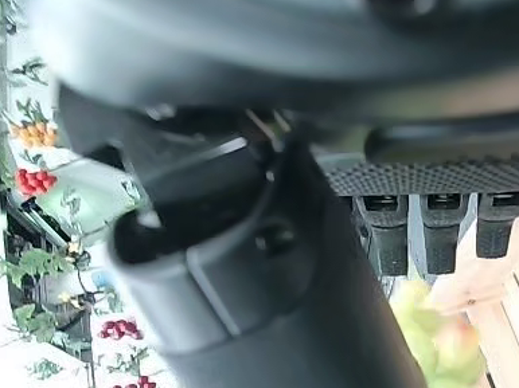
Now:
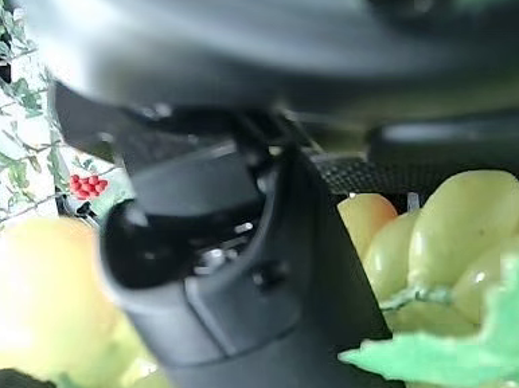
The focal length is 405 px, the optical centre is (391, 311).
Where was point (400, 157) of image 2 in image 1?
on the gripper
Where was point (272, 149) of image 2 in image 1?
on the gripper
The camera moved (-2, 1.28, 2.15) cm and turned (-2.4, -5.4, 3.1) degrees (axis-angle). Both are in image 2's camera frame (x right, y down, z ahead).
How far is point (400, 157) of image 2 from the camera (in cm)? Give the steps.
Same point in image 1: it moves with the camera, so can't triangulate
Depth by eye ≈ 6.3 cm
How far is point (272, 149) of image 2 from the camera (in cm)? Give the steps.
Same point in image 1: it moves with the camera, so can't triangulate
Depth by eye ≈ 5.4 cm
